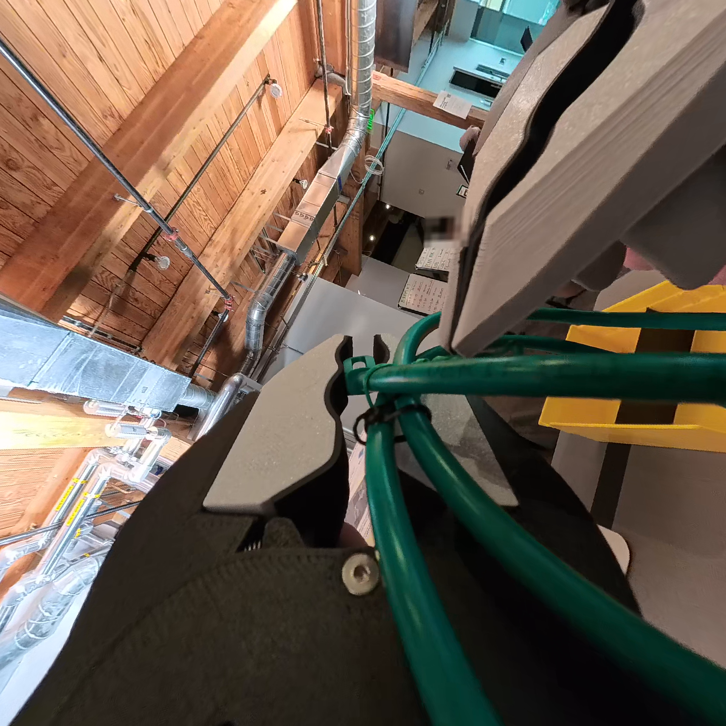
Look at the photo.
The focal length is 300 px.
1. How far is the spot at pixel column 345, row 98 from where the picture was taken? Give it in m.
4.174 meters
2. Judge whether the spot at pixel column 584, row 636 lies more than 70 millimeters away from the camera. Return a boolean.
false
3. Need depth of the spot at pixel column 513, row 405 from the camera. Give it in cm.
270.1 centimeters
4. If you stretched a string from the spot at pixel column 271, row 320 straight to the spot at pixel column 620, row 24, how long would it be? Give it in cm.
483.3 centimeters
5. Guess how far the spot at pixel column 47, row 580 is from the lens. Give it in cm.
228.2 centimeters
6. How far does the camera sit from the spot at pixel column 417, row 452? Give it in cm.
6.3 centimeters
